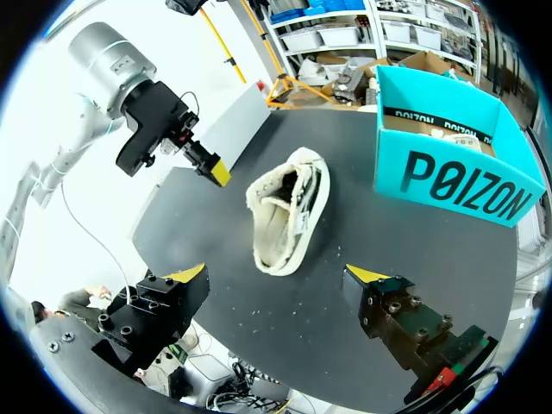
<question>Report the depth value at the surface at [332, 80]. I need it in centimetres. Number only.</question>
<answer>177.4</answer>
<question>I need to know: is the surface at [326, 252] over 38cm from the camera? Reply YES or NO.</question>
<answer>NO.</answer>
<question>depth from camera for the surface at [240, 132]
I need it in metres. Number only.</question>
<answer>0.514</answer>
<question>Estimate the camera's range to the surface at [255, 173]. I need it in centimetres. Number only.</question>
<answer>47.0</answer>
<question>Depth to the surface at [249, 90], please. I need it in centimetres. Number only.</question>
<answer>49.6</answer>
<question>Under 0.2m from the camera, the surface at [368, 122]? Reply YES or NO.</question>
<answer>NO.</answer>
